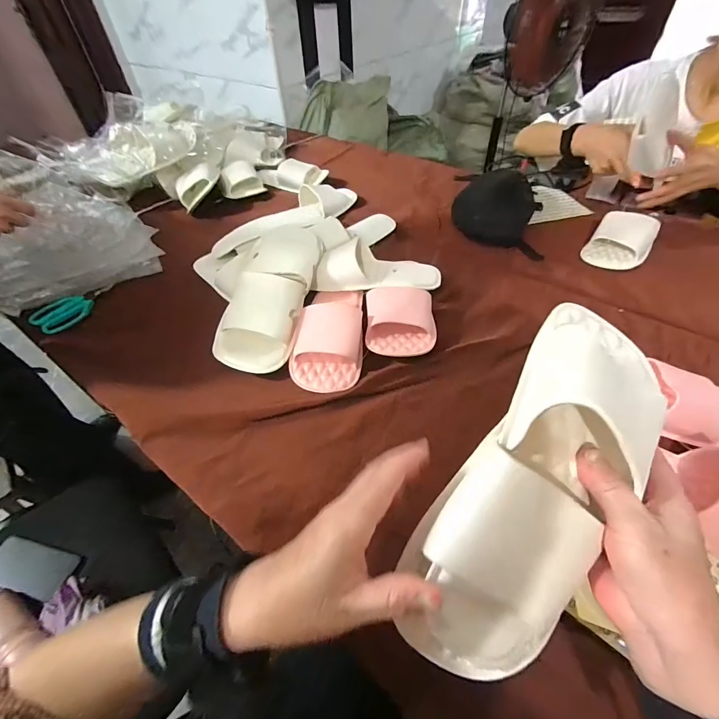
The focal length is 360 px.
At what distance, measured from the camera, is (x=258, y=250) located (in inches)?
23.16

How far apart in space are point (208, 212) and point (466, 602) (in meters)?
0.904

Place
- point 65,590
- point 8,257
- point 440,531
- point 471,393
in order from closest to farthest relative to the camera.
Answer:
point 440,531, point 471,393, point 65,590, point 8,257

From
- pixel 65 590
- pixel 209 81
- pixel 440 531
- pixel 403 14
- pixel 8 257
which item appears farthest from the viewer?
pixel 403 14

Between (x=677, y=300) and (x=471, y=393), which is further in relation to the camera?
(x=677, y=300)

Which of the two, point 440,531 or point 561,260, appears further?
point 561,260

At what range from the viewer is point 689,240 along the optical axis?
745mm

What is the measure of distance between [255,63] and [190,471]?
6.893 ft

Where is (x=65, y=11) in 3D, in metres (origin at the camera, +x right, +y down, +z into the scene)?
(-1.467, -1.738, 1.773)

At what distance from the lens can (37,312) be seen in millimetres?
577

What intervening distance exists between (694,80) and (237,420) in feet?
3.784

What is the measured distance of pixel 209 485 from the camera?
0.393m

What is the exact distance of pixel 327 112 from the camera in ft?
5.027

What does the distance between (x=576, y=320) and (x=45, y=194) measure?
97.2 cm

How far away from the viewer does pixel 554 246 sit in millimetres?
692

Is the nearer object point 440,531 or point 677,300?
point 440,531

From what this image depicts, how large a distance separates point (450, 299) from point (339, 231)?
254 millimetres

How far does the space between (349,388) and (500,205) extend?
0.506 m

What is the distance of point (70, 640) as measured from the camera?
25.4cm

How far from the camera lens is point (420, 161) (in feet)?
3.269

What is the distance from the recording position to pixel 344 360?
1.636 ft

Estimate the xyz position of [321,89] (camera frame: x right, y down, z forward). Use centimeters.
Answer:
(-15.9, -113.7, 149.5)

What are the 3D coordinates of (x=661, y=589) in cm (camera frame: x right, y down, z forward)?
(16.8, 12.8, 19.7)
